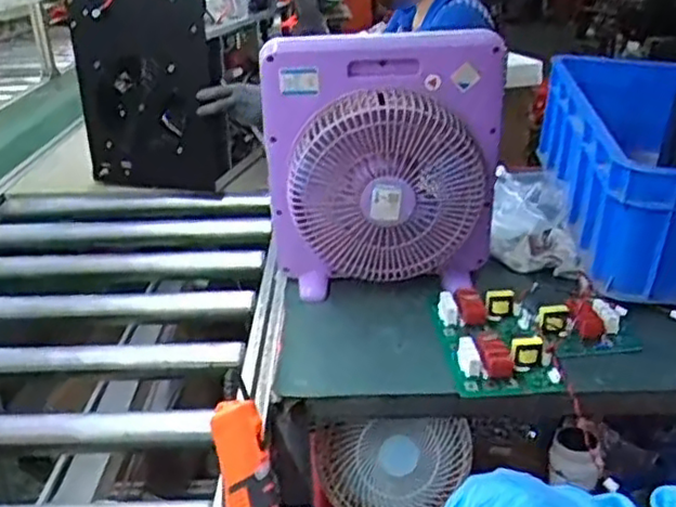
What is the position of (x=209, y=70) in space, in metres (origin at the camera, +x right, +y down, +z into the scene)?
(-0.235, -0.335, 1.315)

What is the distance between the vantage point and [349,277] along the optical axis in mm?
981

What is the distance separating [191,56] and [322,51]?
519mm

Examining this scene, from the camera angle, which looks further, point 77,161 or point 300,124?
point 77,161

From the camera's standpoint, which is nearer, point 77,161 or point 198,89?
point 198,89

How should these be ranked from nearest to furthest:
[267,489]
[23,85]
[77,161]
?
1. [267,489]
2. [77,161]
3. [23,85]

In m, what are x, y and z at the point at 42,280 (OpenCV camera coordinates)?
(-0.515, 0.046, 1.253)

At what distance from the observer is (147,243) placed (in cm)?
134.5

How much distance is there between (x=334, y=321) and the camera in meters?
0.928

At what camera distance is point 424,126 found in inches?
33.77

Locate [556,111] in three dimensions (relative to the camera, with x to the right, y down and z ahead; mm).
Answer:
(380, -248, 1249)

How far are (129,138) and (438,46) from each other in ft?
2.506

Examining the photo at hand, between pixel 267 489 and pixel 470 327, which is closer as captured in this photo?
pixel 267 489

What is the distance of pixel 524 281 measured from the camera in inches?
40.63

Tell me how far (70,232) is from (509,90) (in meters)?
1.263

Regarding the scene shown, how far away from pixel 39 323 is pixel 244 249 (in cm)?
35.0

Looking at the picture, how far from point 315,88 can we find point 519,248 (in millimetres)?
381

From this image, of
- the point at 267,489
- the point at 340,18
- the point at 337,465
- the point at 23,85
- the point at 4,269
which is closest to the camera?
the point at 267,489

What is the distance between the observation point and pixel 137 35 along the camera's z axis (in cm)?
127.5

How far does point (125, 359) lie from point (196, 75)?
1.883ft

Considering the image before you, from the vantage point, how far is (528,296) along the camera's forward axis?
0.934m

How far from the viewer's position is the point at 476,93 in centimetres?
89.7

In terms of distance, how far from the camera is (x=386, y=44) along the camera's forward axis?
845 mm
